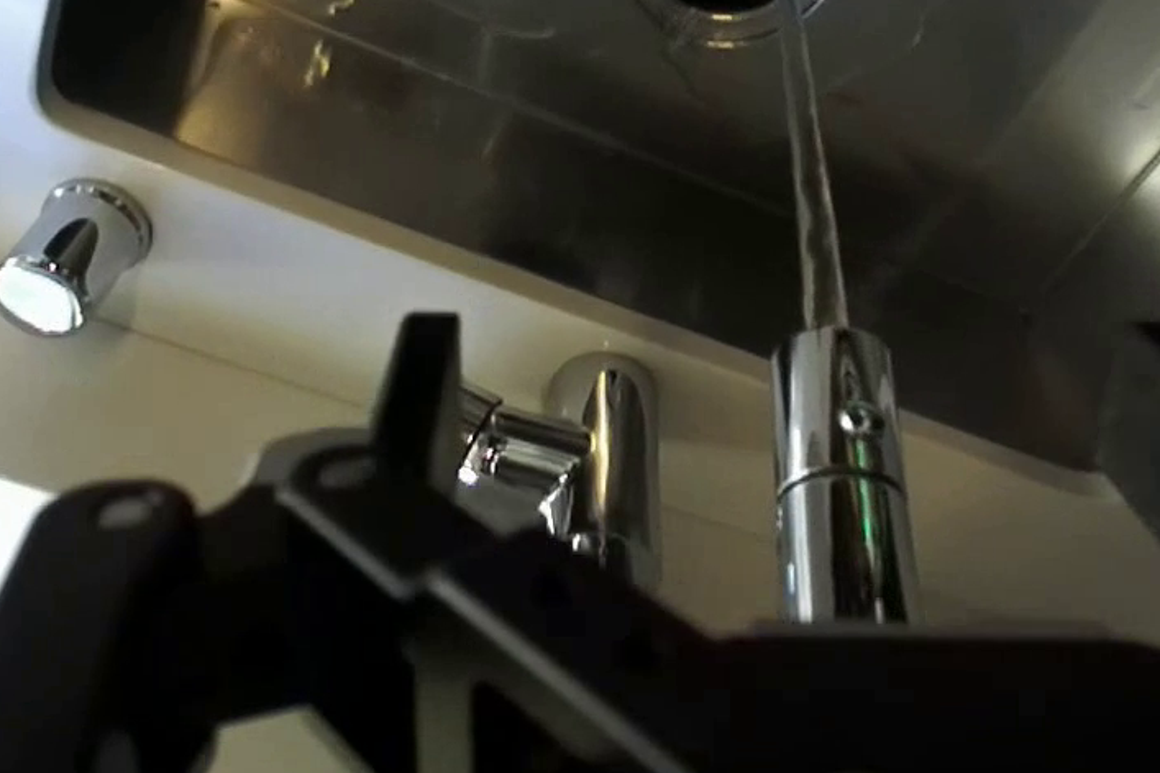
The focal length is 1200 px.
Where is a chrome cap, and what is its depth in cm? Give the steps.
Pixel: (69, 256)
Edges: (24, 330), (122, 189)
Span in the image = √((122 − 24)² + (330 − 189)²) = 172 px
Physical span ≈ 7.3 cm
Distance = focal length × physical span ÷ span in the image = 1200 × 7.3 ÷ 172 = 50.9 cm
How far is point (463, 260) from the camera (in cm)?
54.9
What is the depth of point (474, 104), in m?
0.69
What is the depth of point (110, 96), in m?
0.54
